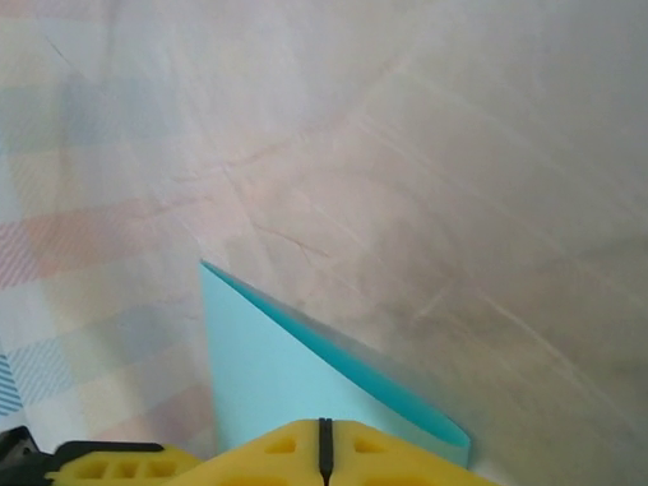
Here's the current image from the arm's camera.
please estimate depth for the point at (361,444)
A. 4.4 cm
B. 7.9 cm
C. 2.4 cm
B.
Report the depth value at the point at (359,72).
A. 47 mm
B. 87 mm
B.
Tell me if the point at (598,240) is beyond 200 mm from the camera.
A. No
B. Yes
A.
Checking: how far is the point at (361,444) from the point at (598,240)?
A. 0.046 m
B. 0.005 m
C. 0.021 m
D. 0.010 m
A.
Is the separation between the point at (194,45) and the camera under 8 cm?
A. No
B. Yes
A.
